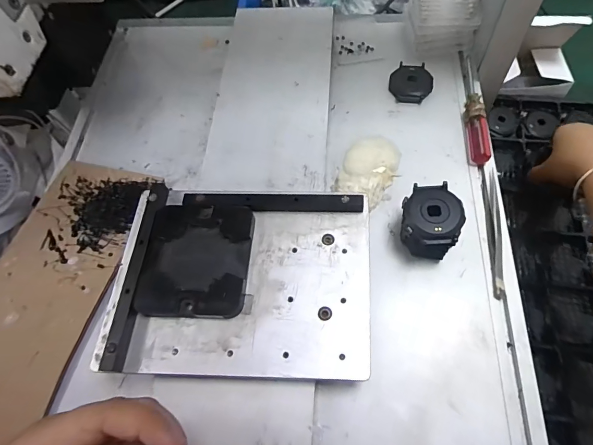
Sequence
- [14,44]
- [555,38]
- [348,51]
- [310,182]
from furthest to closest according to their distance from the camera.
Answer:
[555,38]
[348,51]
[310,182]
[14,44]

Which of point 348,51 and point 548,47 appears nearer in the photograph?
point 348,51

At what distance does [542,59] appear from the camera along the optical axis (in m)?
0.521

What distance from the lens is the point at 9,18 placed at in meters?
0.227

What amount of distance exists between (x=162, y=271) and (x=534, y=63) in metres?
0.585

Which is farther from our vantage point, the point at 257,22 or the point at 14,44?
the point at 257,22

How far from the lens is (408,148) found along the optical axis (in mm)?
370

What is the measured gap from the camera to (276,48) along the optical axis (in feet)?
1.389

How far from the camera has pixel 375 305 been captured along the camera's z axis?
0.300m

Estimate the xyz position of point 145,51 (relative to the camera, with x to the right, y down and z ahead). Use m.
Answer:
(-0.192, -0.220, 0.497)

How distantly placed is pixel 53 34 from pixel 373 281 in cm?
49.1

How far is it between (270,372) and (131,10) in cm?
57.0

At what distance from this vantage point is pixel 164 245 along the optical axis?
12.05 inches

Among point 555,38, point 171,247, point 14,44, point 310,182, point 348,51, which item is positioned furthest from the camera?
point 555,38

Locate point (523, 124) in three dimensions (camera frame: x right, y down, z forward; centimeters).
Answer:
(33.1, -14.2, 50.1)

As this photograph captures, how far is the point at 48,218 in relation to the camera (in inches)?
15.05

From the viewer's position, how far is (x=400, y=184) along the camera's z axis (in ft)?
1.160

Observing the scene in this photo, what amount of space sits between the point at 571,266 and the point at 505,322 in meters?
0.212

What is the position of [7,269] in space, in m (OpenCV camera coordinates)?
(-0.263, 0.043, 0.363)

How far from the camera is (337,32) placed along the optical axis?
455 millimetres

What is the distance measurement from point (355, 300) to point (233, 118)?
8.90 inches

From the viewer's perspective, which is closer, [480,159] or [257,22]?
[480,159]

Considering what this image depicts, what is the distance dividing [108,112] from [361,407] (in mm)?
410
